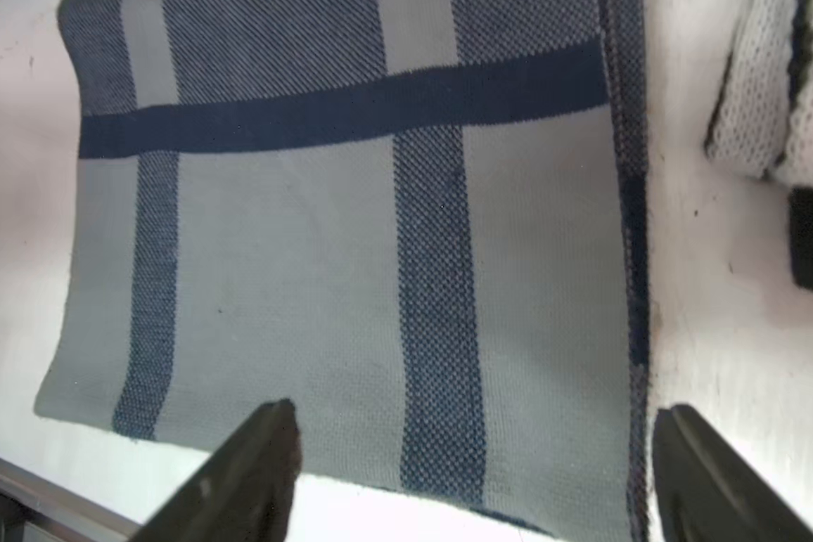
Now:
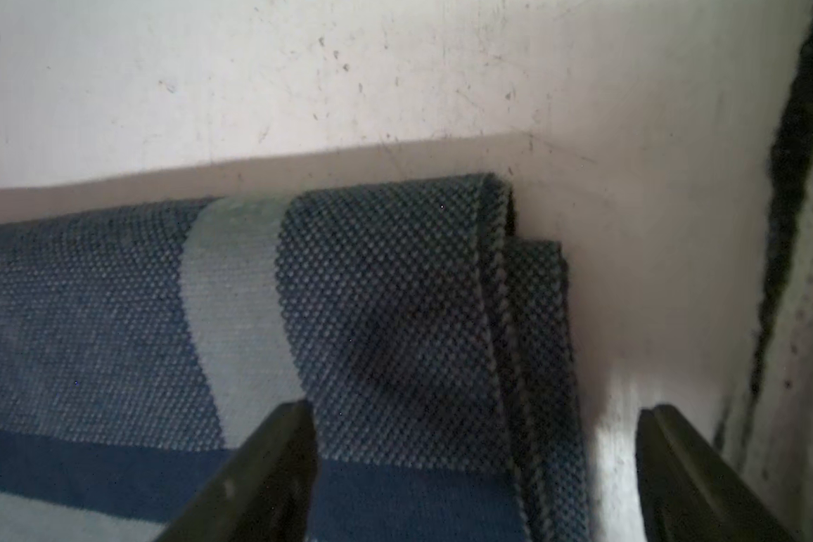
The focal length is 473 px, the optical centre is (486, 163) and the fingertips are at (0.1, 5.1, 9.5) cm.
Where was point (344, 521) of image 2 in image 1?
[473, 106]
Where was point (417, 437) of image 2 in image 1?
[533, 32]
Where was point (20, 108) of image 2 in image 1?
out of view
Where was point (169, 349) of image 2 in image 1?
[356, 3]
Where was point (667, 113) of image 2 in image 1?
out of view
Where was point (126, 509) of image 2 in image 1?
[299, 141]
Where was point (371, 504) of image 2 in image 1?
[494, 88]
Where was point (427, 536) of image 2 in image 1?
[533, 99]
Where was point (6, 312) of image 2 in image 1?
out of view
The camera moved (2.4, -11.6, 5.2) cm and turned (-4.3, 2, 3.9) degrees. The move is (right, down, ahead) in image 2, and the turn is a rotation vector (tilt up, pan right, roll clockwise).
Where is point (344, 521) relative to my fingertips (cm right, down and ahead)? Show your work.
Match in image 1: (473, 106)
Lens distortion: small
Without the rotation = (473, 106) rotated by (4.3, -2, -3.9) degrees = (451, 71)
Shift in y = 71 - 521 = -450 px
Pixels from centre = 71 - 163 = -92 px
Depth = (focal length * move down - pixels from centre * move ahead) / shift = (473 * (-11.6) - (-92) * 5.2) / (-450) = (-5486.8 - (-478.4)) / (-450) = -5008.4 / (-450) = 11.1 cm
Right of the camera: about -3.3 cm
Down from the camera: about 7.8 cm
Offset = (right, down, depth) - fingertips = (-3.3, 7.8, 11.1) - (0.1, 5.1, 9.5) = (-3.4, 2.7, 1.6) cm
Between the fingers? no
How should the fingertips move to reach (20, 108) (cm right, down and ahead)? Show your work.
Match in image 1: out of view, so can't triangulate
Depth by eye: about 18.1 cm
Right of the camera = (x - centre x) * depth / focal length = (20 - 486) * 18.1 / 473 = -17.8 cm
Down from the camera = (y - centre y) * depth / focal length = (108 - 163) * 18.1 / 473 = -2.1 cm
Offset = (right, down, depth) - fingertips = (-17.8, -2.1, 18.1) - (0.1, 5.1, 9.5) = (-17.9, -7.2, 8.6) cm
Between the fingers? no
